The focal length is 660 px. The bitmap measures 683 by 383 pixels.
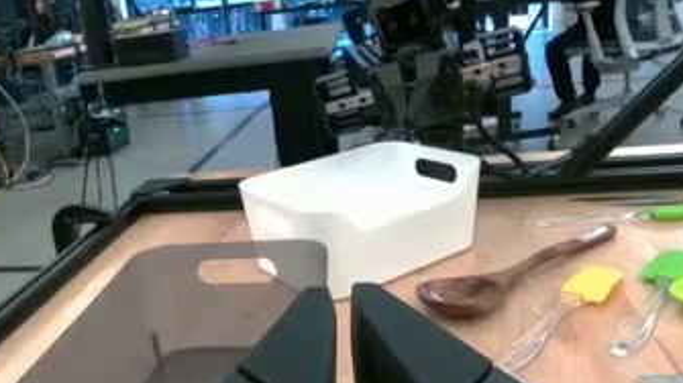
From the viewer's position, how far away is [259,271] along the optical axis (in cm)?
48.6

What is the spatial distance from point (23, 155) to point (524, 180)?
4385 millimetres

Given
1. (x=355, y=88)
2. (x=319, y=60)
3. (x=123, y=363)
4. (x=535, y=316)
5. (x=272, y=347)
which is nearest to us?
(x=272, y=347)

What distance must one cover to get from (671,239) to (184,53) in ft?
2.813

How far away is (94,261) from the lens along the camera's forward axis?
0.662 m

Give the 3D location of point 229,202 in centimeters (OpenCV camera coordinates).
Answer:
(-13.7, 1.4, 78.8)

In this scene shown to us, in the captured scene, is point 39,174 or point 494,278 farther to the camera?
point 39,174

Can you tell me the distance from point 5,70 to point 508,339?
15.295 feet

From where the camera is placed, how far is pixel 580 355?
44.3cm

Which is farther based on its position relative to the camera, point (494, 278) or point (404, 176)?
point (404, 176)

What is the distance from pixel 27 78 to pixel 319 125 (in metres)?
4.146

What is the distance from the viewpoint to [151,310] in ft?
1.507

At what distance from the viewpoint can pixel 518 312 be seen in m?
0.505

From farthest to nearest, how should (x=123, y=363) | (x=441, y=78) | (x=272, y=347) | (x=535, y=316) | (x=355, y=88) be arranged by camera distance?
(x=355, y=88), (x=441, y=78), (x=535, y=316), (x=123, y=363), (x=272, y=347)

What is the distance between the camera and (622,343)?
454mm

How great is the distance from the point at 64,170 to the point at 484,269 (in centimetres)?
449.3

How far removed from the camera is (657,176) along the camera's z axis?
2.394 ft

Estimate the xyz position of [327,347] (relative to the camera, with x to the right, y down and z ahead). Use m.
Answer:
(-0.002, 0.019, 0.082)

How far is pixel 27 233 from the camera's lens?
3354mm

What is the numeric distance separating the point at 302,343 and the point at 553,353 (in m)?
0.402

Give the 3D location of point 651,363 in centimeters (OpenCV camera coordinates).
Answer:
(19.1, 10.7, 43.1)

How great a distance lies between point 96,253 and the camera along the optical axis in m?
0.677

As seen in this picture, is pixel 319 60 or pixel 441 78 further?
pixel 319 60
